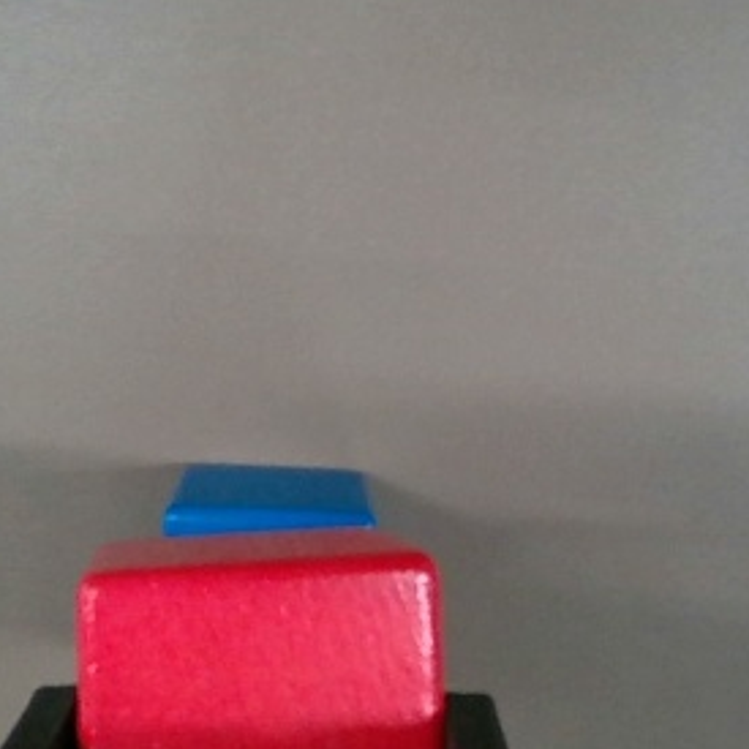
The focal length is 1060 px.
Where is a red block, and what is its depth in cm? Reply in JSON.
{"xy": [262, 734], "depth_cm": 14.5}
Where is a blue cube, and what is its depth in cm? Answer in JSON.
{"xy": [268, 499], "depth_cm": 25.9}
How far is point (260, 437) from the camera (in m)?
0.292
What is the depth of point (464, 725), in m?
0.143
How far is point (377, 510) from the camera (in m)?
0.295
